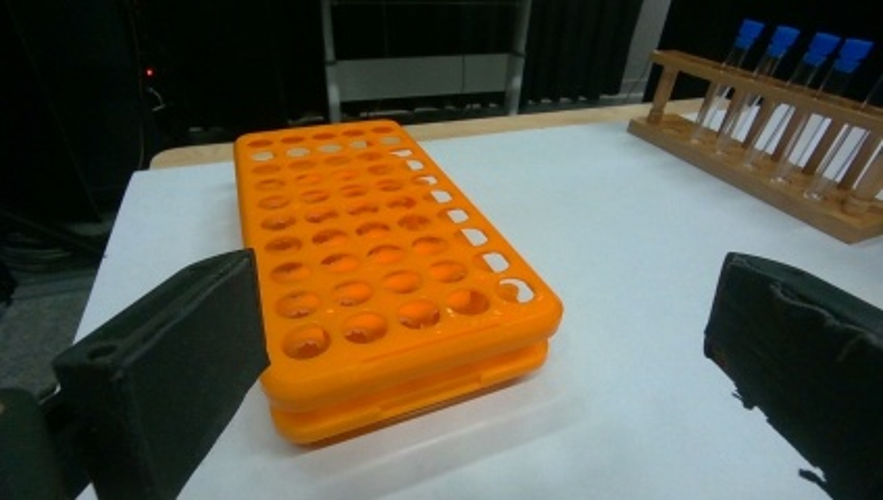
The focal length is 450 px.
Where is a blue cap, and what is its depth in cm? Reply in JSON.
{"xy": [823, 44], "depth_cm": 34.5}
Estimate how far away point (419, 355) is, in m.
0.17
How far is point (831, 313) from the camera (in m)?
0.07
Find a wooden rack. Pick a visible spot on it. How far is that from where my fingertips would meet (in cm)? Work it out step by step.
Where the fingertips would meet: at (480, 280), depth ≈ 11.4 cm
Wooden rack: at (844, 213), depth ≈ 34.3 cm
Ahead = object depth − fingertip depth = 34.3 − 11.4 = 22.9 cm
Right of the fingertips ≈ 29.9 cm
Down from the fingertips ≈ -3.6 cm
Straight-line distance = √(ahead² + right² + down²) = √(22.9² + 29.9² + (-3.6)²) = 37.8 cm
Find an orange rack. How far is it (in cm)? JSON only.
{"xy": [413, 311], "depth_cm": 19.2}
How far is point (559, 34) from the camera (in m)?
2.35
